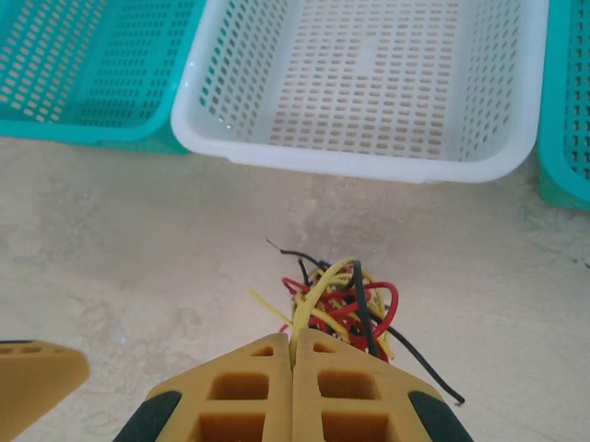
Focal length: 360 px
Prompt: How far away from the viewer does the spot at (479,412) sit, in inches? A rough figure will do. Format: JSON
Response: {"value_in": 11}

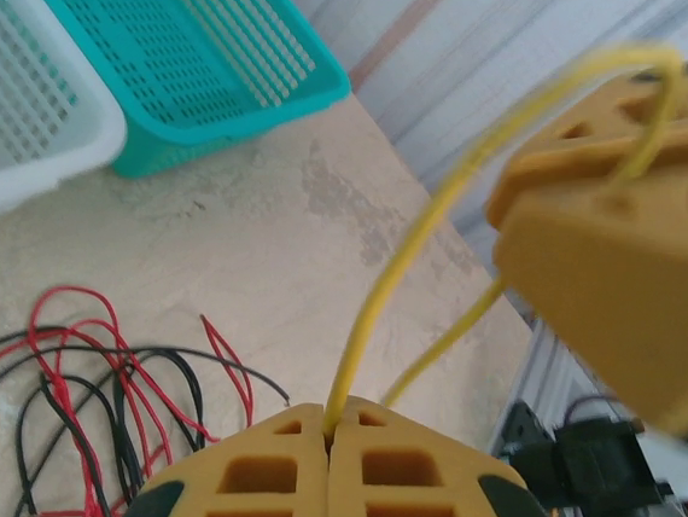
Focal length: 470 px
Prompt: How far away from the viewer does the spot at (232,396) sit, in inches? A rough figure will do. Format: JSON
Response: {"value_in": 14}

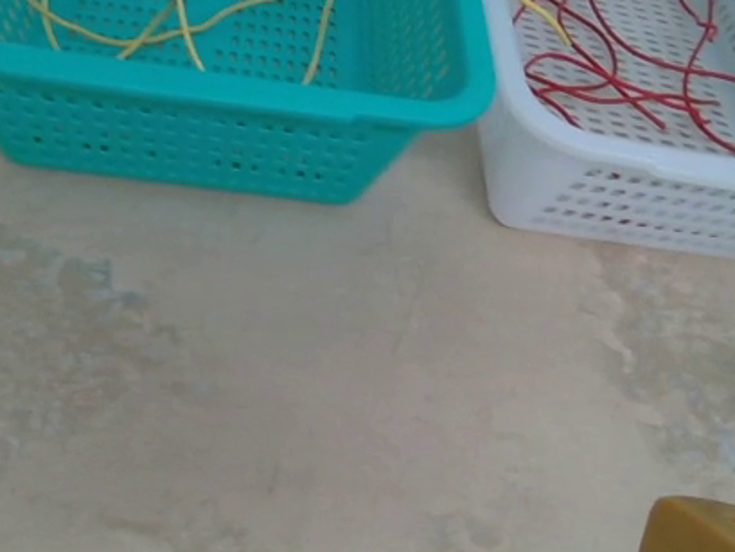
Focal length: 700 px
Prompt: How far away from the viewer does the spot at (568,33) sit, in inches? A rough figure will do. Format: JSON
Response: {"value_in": 20}

